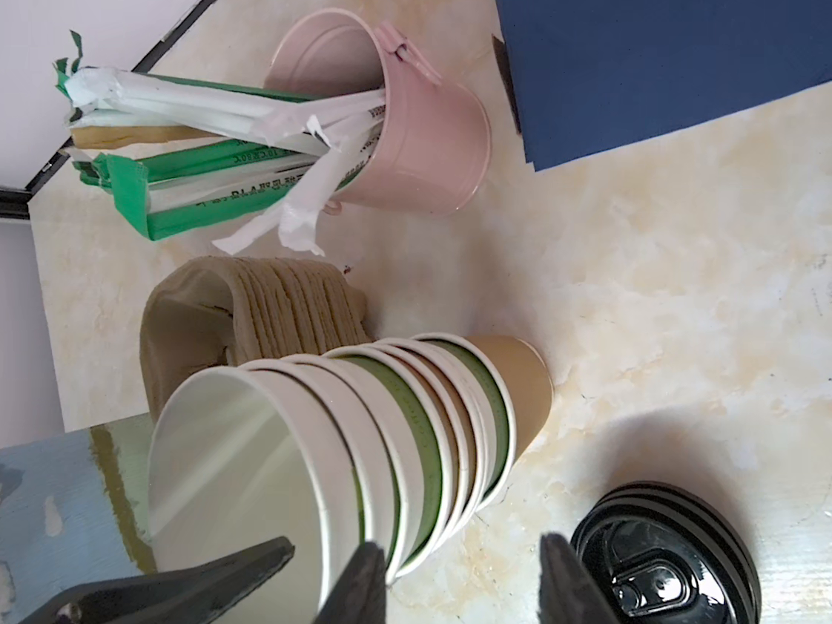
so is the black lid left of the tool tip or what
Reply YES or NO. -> NO.
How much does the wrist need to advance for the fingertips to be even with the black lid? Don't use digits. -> Twelve centimetres.
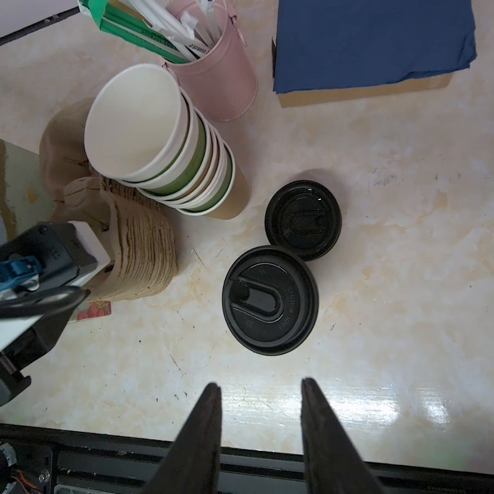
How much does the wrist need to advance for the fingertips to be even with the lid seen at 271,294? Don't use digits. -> Thirteen centimetres.
